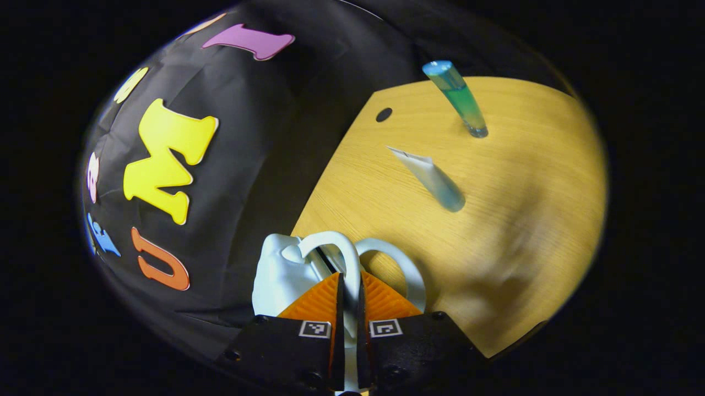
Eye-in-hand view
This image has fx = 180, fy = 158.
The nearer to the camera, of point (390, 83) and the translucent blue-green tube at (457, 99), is the translucent blue-green tube at (457, 99).
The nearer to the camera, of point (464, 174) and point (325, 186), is point (464, 174).
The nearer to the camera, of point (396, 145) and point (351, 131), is point (396, 145).
